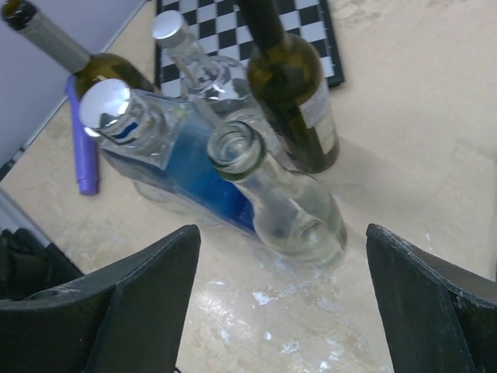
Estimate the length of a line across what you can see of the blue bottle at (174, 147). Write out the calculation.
Physical size ≈ 6.3 cm
Edge pixels: (157, 186), (195, 104)
Size in pixels = √((195 - 157)² + (186 - 104)²) = 90 px
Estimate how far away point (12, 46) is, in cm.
58.9
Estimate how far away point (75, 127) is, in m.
0.58
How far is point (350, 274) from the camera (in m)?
0.43
